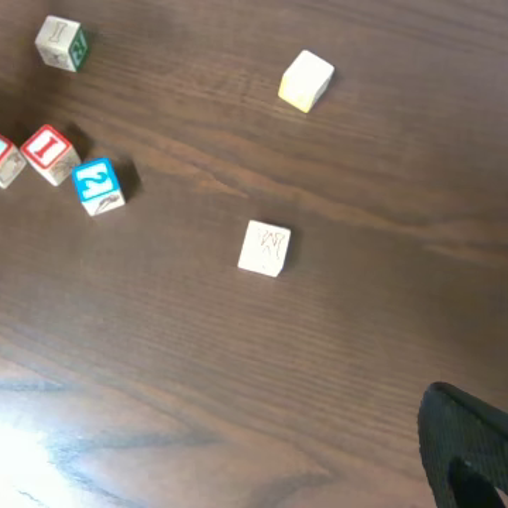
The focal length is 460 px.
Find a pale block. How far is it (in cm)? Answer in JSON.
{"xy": [264, 253], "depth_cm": 32.4}
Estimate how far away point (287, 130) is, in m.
0.382
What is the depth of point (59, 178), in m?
0.369
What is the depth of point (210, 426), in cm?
32.1
